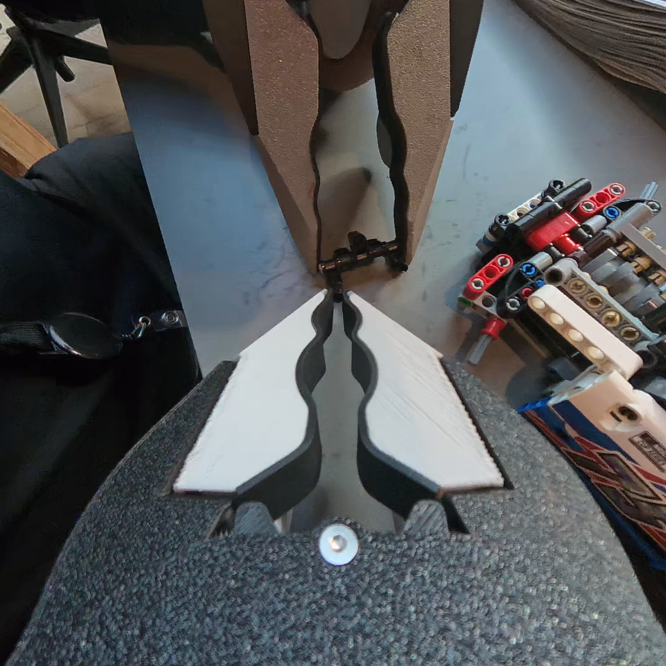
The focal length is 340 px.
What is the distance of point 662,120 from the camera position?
7.33 inches

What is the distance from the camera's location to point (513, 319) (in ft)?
0.53

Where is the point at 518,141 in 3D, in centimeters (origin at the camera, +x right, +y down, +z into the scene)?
(10.8, -11.1, 19.0)

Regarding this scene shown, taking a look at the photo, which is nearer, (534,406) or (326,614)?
(326,614)

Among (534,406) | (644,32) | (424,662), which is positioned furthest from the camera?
(644,32)

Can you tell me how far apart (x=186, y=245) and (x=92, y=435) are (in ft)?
0.36

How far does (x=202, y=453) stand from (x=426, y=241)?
151mm

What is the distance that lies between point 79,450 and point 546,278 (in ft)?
0.74

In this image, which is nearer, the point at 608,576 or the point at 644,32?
the point at 608,576

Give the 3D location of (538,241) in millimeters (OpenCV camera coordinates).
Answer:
(89, -40, 142)

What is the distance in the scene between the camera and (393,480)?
2.72 inches

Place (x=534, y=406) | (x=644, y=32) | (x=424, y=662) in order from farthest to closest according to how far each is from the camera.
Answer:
(x=644, y=32) → (x=534, y=406) → (x=424, y=662)

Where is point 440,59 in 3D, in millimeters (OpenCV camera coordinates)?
(42, -105, 126)

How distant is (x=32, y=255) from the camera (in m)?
0.17

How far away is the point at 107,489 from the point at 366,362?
66mm

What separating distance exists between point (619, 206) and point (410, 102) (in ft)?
0.34

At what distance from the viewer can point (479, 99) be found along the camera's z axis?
201 mm

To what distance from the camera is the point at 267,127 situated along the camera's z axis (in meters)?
0.13

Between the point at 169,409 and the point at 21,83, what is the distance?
5.466 ft

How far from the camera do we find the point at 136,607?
0.152ft

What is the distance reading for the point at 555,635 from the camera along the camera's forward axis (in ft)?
0.14

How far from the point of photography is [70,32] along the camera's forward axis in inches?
40.05
